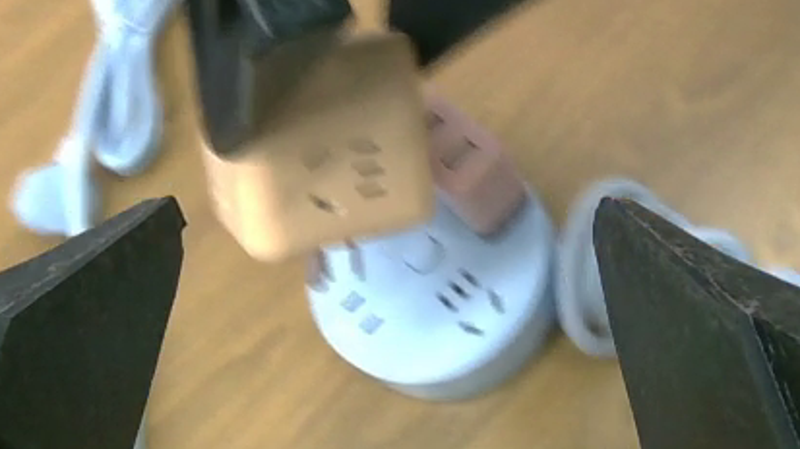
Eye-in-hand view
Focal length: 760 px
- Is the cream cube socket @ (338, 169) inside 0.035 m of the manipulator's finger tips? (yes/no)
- No.
